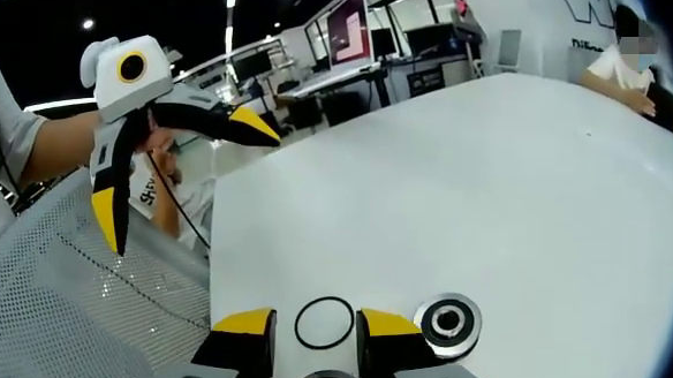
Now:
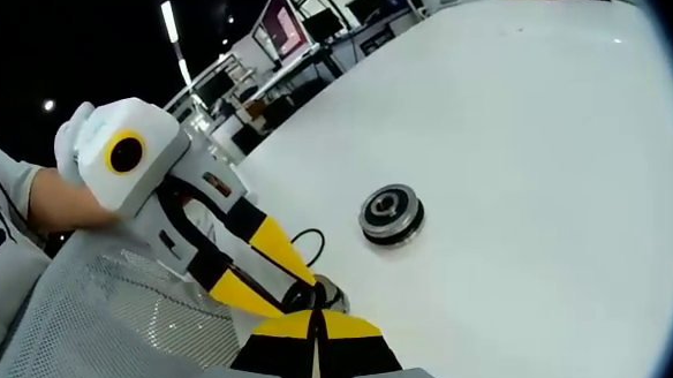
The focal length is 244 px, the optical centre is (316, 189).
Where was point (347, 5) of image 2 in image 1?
[406, 31]
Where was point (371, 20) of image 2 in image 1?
[426, 54]
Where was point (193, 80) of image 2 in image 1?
[233, 50]
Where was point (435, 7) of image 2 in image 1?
[491, 64]
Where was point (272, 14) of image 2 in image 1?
[341, 15]
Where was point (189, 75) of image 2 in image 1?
[231, 44]
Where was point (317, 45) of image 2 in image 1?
[378, 64]
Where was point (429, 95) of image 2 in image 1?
[496, 175]
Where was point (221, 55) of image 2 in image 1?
[269, 37]
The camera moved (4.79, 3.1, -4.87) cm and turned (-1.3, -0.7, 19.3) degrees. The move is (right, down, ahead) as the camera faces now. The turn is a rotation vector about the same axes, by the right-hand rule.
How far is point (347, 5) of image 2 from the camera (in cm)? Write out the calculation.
Same point in image 1: (406, 31)
Lens distortion: too large to triangulate
Estimated depth ≈ 254.2 cm
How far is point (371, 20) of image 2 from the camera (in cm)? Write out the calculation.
Same point in image 1: (426, 54)
Lens distortion: too large to triangulate
Estimated depth ≈ 178.9 cm
